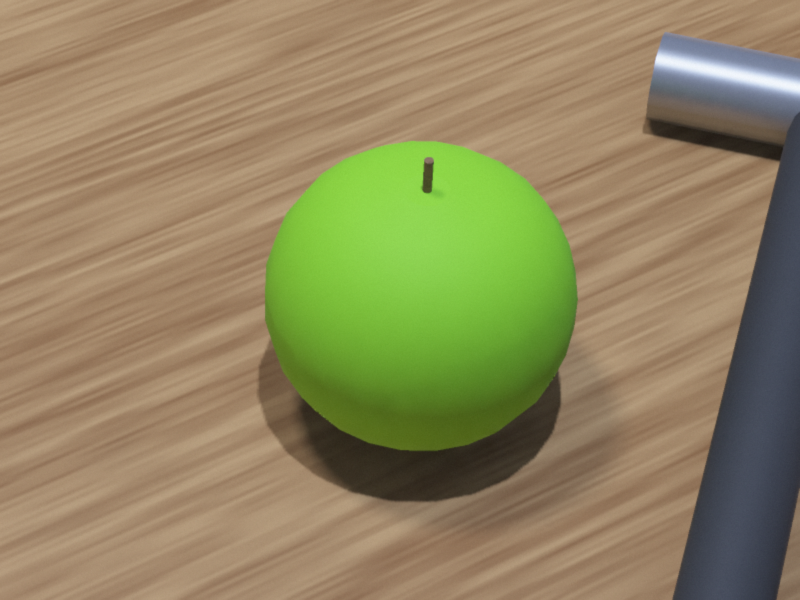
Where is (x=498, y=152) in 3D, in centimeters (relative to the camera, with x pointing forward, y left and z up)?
(75.5, -3.0, 4.4)

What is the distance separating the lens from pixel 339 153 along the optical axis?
29.63 inches

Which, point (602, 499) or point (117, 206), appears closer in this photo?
point (602, 499)

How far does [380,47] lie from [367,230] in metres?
0.174

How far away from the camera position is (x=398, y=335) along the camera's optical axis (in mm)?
620

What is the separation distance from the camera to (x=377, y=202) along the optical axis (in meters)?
0.630

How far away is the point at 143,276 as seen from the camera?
28.08 inches

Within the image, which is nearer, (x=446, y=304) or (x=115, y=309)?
(x=446, y=304)

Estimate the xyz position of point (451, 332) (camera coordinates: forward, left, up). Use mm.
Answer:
(620, -13, -8)

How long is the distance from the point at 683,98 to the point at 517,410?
0.147 metres

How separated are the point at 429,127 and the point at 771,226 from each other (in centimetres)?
11.5

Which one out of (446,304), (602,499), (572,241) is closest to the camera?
(446,304)

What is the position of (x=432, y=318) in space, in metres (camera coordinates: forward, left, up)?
(0.619, -0.008, -0.005)

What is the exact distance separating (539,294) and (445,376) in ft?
0.106

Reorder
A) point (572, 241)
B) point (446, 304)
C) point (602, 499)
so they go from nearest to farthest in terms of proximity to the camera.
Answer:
point (446, 304), point (602, 499), point (572, 241)

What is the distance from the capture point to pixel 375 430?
2.102 ft

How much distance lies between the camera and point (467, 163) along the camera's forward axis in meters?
0.643

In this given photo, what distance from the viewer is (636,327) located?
0.706m

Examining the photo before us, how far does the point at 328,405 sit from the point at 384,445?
21 mm

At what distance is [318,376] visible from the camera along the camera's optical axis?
0.635 metres

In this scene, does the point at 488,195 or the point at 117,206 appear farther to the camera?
the point at 117,206

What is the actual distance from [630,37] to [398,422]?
0.694 feet

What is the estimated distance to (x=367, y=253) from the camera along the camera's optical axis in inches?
24.52
